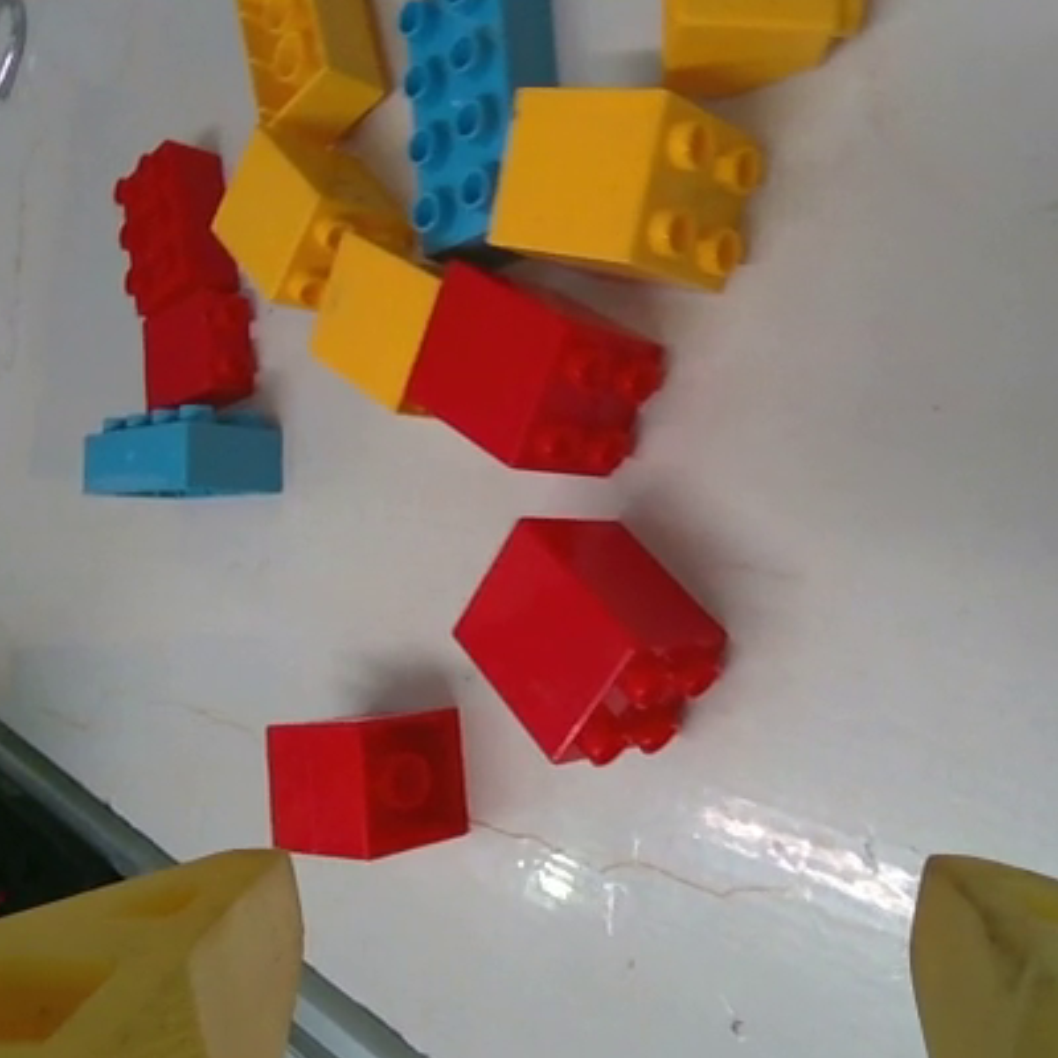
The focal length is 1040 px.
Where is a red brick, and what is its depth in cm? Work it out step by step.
Pixel: (593, 636)
Opposite edges: (498, 554), (676, 732)
Apparent span = sqrt((676 - 498)^2 + (732 - 554)^2) = 252 px
True span ≈ 5.1 cm
Depth = focal length * true span / apparent span = 1040 * 5.1 / 252 = 21.0 cm
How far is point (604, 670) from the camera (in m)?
0.192
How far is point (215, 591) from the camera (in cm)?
33.6
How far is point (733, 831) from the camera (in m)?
0.210
